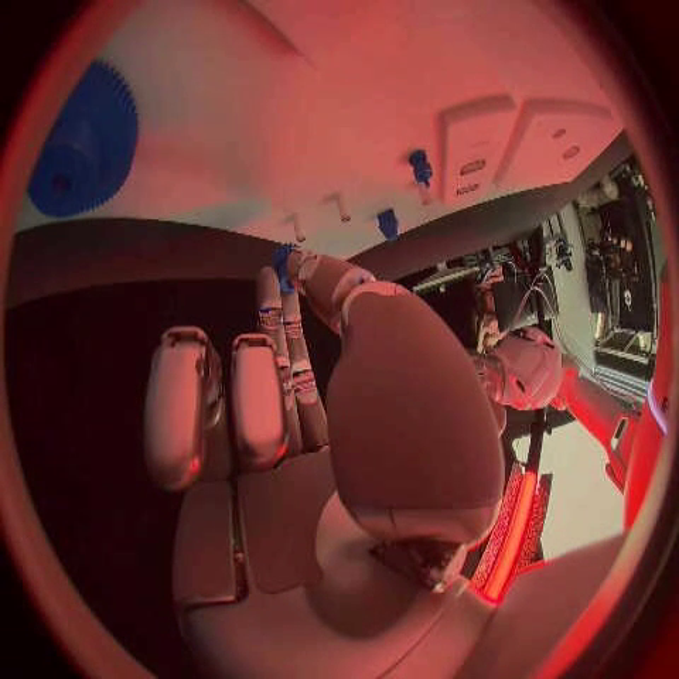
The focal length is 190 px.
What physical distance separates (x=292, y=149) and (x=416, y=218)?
18.9 cm

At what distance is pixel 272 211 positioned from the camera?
13.7 centimetres

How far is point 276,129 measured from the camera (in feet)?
0.233

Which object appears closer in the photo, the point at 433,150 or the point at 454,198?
the point at 433,150

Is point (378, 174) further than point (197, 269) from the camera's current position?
No

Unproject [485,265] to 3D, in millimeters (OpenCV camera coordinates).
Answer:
(1048, -407, 1034)

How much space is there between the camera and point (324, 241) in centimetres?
22.1

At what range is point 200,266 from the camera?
0.587 ft

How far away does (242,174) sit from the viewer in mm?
91

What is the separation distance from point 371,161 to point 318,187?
4.2 cm

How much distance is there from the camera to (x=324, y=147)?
0.092 meters

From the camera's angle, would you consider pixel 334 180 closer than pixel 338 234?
Yes

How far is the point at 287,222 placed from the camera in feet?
0.523

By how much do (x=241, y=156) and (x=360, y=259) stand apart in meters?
0.289

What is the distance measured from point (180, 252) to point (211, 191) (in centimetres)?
8.2

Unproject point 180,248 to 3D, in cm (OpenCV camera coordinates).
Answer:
(-13.9, -6.6, 13.2)

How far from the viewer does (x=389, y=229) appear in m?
0.185
